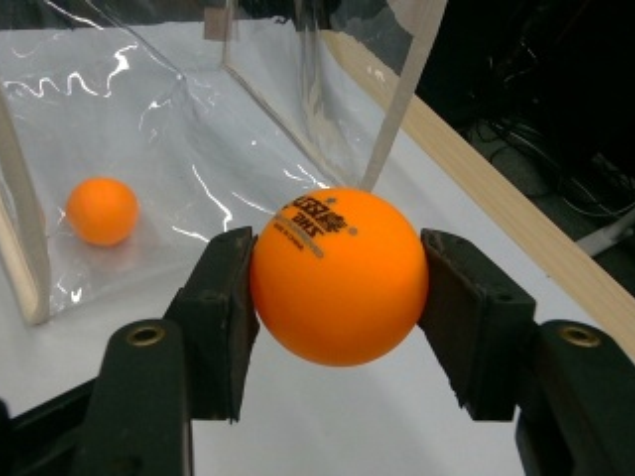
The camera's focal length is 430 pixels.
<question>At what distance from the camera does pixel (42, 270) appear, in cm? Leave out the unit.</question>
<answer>18.7</answer>
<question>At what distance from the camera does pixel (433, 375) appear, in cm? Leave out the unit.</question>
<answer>27.2</answer>
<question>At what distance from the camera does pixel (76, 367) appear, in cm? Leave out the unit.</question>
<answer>21.5</answer>
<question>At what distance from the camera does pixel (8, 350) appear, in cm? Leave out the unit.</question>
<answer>21.1</answer>
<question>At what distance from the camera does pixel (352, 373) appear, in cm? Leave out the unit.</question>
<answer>25.7</answer>
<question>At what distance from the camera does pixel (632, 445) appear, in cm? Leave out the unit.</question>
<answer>4.8</answer>
